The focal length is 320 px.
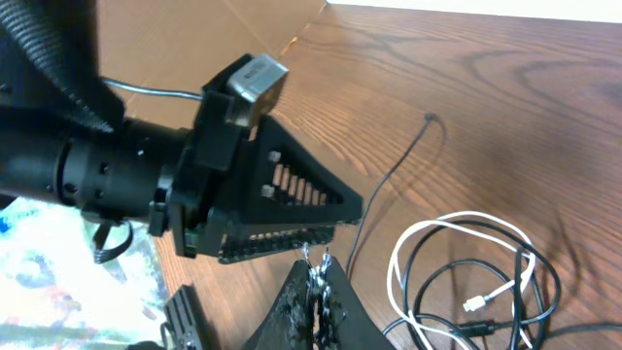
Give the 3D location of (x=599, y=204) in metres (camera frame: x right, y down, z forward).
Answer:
(0.304, 0.033, 0.326)

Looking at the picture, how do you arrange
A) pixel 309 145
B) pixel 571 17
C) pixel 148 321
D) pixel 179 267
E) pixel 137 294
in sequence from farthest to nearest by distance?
pixel 148 321
pixel 137 294
pixel 179 267
pixel 309 145
pixel 571 17

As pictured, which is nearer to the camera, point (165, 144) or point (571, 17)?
point (165, 144)

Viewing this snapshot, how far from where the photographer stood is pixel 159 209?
0.501ft

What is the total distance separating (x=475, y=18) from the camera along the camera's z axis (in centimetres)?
54.3

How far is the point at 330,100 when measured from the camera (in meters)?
0.664

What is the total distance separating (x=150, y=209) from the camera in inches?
5.99

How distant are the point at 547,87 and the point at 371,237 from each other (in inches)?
12.17

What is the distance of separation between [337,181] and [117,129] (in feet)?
0.384

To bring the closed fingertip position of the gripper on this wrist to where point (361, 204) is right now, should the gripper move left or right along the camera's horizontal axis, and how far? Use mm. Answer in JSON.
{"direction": "right", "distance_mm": 31}

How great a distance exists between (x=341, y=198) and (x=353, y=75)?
1.763 feet

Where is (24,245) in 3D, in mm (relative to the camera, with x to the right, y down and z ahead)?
(-719, 183, 792)

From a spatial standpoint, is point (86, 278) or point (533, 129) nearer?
point (533, 129)

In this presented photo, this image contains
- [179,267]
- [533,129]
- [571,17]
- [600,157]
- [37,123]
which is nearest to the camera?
[37,123]

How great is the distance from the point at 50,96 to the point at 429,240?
1.320 ft

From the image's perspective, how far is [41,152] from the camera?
141mm

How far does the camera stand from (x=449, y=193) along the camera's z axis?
0.422 m

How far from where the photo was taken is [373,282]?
0.424m

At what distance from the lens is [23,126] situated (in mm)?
141

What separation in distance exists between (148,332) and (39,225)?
0.549 meters

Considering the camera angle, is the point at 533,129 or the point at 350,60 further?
the point at 350,60

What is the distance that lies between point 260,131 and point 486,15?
555mm

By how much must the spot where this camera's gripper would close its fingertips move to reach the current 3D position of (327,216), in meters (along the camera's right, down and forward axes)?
(0.010, -0.012, 0.074)

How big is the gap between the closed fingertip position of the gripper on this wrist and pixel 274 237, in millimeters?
115

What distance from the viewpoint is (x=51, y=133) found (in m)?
0.143

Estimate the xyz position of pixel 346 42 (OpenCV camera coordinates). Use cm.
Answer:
(9.0, -30.7, 73.6)

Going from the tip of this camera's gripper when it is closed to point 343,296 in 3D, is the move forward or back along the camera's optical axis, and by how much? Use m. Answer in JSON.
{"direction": "back", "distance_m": 0.025}
